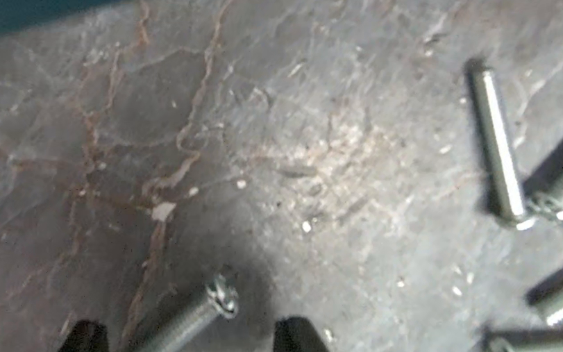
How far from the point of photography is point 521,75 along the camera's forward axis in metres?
0.11

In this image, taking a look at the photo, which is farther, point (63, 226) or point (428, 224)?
point (428, 224)

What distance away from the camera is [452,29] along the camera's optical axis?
0.331 ft

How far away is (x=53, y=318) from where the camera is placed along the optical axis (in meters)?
0.10

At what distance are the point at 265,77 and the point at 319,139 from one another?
17mm

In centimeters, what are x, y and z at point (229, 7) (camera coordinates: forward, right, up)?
(8.8, -1.0, 3.1)

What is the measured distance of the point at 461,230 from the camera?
0.12 meters

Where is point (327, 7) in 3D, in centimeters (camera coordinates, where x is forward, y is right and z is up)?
(9.3, 0.9, 3.2)

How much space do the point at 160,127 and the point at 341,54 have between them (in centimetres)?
3.9

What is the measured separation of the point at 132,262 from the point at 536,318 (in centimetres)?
9.3

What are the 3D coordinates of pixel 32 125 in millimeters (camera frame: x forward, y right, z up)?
(85, -49, 9)

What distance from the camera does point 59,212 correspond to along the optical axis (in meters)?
0.09

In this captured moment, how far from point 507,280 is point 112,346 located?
89 mm

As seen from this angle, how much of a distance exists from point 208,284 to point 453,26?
0.235 ft

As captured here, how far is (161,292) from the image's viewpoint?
0.10 metres

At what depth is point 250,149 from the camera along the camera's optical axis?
0.321 feet

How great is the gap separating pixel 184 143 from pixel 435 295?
2.57 inches

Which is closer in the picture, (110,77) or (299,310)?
(110,77)

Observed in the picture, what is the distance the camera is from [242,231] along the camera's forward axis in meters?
0.10

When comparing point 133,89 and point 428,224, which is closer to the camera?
point 133,89

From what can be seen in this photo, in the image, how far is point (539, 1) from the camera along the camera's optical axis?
104 mm
